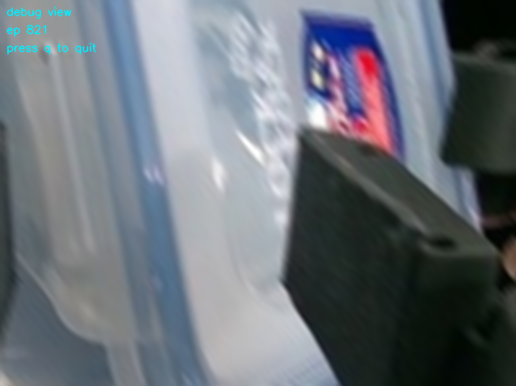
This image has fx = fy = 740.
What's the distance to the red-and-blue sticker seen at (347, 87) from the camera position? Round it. Its depth is about 17cm.
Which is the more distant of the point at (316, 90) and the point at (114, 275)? The point at (316, 90).
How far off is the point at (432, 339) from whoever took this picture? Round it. 8cm or so.
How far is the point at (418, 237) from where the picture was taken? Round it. Close to 8cm.
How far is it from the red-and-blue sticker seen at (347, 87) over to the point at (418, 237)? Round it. Approximately 9cm.
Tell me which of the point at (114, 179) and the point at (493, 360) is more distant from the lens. The point at (114, 179) is further.
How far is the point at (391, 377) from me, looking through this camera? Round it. 8cm from the camera.
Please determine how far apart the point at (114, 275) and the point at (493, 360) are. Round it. Somewhere around 5cm.
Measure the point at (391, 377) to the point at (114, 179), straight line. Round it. Around 4cm.
